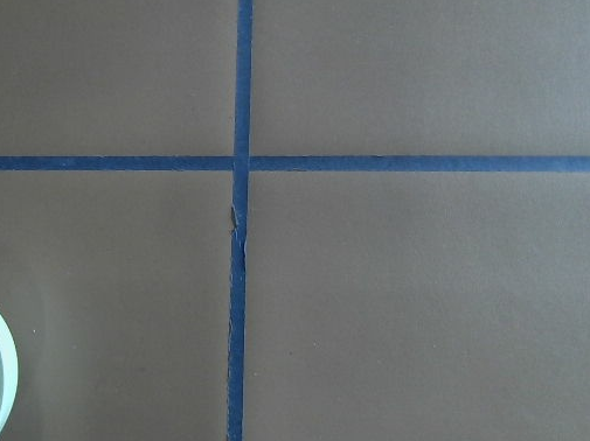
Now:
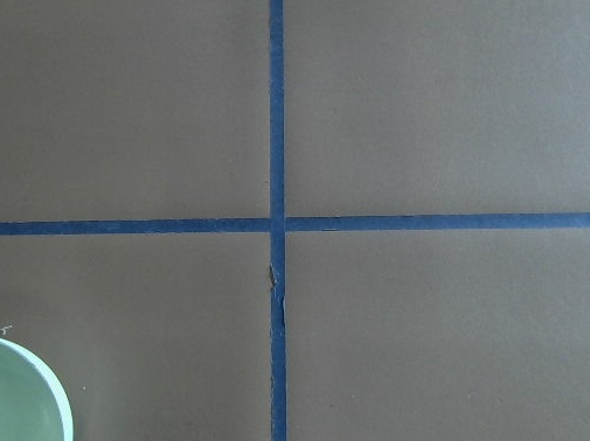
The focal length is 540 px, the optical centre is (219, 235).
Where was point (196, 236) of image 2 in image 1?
[155, 174]
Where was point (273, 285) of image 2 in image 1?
[235, 227]
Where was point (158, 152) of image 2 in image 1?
[117, 84]
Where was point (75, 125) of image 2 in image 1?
[30, 54]
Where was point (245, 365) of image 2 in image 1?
[203, 310]
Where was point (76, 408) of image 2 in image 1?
[24, 351]
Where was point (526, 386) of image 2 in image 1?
[495, 337]
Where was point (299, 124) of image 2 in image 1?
[267, 56]
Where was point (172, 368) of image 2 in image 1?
[126, 311]
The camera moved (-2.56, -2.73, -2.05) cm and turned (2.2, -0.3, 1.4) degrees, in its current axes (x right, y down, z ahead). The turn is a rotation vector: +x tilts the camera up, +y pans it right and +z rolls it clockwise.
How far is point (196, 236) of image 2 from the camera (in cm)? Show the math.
Match in image 1: (155, 174)
Lens distortion: small
Corrected for the turn = (155, 174) rotated by (-2.2, 0.3, -1.4) degrees = (157, 196)
Disparity in y = 196 - 236 = -40 px
Pixels from centre = 196 - 235 = -39 px
Depth = (focal length × move down - pixels from centre × move ahead) / disparity = (540 × (-2.73) - (-39) × (-2.05)) / (-40) = (-1474.2 - 79.95) / (-40) = -1554.15 / (-40) = 38.9 cm
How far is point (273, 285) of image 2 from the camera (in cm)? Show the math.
Match in image 1: (235, 227)
Lens distortion: small
Corrected for the turn = (235, 227) rotated by (-2.2, 0.3, -1.4) degrees = (238, 247)
Disparity in y = 247 - 285 = -38 px
Pixels from centre = 247 - 235 = 12 px
Depth = (focal length × move down - pixels from centre × move ahead) / disparity = (540 × (-2.73) - 12 × (-2.05)) / (-38) = (-1474.2 - (-24.6)) / (-38) = -1449.6 / (-38) = 38.1 cm
